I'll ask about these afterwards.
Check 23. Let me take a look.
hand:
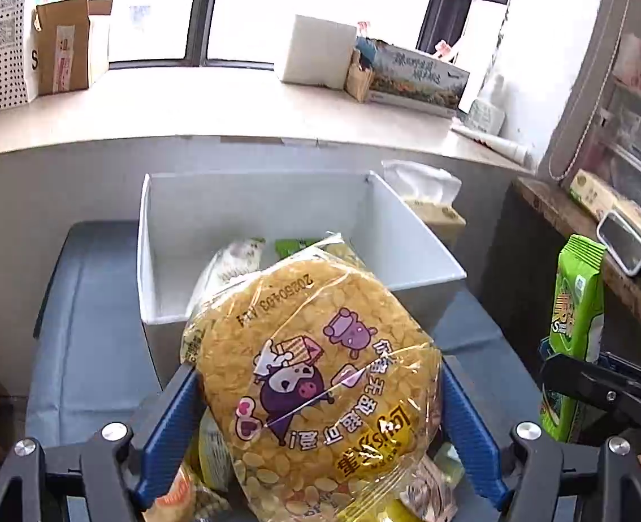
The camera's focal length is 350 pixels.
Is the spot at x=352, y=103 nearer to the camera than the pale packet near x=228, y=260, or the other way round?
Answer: the pale packet near x=228, y=260
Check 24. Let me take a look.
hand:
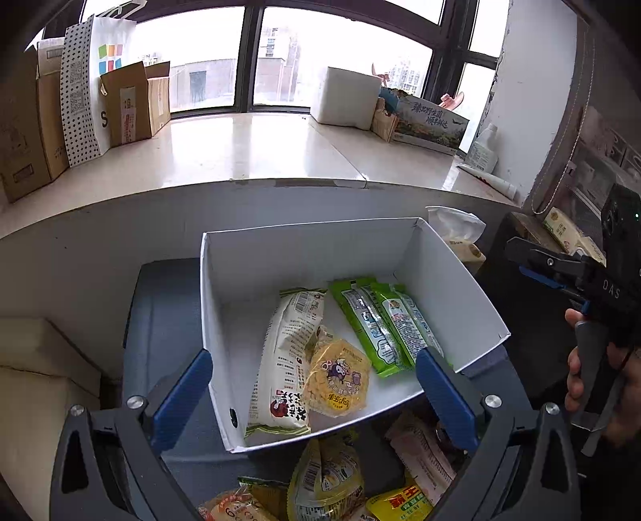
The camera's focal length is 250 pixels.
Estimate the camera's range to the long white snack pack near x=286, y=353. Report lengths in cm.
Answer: 23.7 centimetres
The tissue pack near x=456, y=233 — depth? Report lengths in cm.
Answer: 36.2 centimetres
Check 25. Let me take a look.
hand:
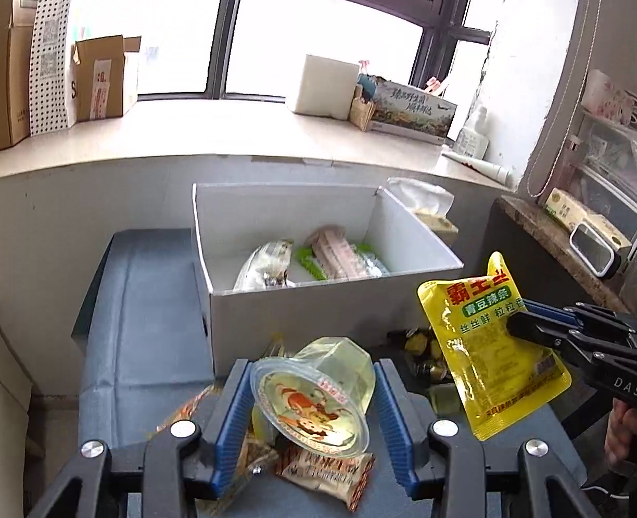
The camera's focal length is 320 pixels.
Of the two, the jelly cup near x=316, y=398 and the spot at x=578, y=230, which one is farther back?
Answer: the spot at x=578, y=230
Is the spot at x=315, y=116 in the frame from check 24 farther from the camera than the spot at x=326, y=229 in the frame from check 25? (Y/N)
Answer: Y
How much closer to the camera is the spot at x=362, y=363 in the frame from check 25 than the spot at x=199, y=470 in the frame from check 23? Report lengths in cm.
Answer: 10.2 centimetres
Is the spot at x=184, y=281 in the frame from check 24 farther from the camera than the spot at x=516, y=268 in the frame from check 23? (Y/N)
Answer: N
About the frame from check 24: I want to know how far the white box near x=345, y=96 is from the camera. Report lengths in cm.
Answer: 54.3 centimetres
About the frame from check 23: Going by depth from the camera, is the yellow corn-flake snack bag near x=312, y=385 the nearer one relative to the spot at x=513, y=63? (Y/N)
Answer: Y
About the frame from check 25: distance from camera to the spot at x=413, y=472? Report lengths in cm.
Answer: 6.4 centimetres
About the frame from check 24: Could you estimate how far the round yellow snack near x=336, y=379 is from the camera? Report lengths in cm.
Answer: 23.3 centimetres
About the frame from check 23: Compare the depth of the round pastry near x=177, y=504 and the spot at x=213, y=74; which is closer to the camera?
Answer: the round pastry near x=177, y=504
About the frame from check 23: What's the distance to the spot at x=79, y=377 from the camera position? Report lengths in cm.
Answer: 26.5 centimetres
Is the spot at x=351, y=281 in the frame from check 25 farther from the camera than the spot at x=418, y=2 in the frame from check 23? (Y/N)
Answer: N
